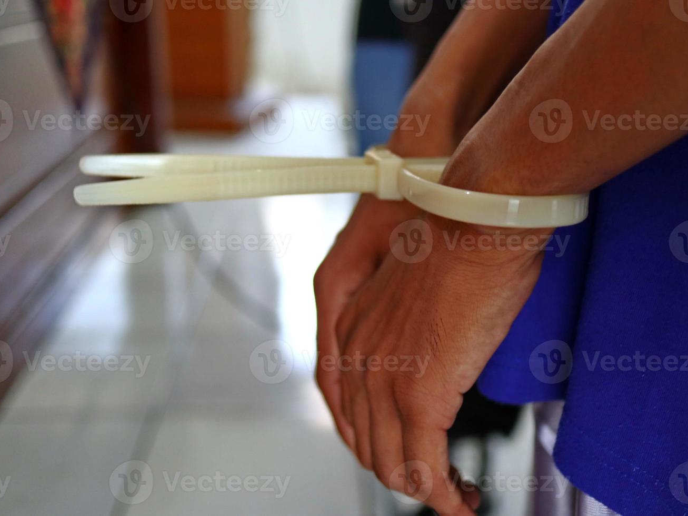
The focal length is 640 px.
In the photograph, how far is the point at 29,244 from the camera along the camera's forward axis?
1.30 m

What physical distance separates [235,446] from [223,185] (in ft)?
2.63

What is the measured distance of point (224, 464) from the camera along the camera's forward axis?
40.2 inches

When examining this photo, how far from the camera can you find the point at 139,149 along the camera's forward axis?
7.44ft

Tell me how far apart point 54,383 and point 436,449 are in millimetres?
1021

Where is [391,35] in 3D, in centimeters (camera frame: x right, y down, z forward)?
(10, -45, 129)

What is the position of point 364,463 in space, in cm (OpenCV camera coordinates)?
(1, 14, 44)

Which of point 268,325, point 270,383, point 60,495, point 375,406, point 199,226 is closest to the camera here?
point 375,406

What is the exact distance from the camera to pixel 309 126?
3.97 m

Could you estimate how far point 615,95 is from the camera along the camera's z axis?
26 cm

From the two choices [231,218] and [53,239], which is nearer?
[53,239]

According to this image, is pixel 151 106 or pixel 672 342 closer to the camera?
pixel 672 342

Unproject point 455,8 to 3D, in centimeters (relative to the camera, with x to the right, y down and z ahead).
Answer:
(19, -42, 107)

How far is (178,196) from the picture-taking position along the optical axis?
0.35m

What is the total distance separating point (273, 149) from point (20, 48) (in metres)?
2.14

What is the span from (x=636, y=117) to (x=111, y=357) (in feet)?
4.00

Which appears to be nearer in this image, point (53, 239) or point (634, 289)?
point (634, 289)

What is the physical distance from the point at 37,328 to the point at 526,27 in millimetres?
1143

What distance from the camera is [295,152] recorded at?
3.30m

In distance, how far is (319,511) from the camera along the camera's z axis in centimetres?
94

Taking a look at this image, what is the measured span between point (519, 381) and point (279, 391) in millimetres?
883

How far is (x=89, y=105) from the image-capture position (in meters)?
1.78

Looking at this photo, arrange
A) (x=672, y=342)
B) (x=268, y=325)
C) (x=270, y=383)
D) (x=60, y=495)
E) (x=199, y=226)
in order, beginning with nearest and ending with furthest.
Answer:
(x=672, y=342), (x=60, y=495), (x=270, y=383), (x=268, y=325), (x=199, y=226)
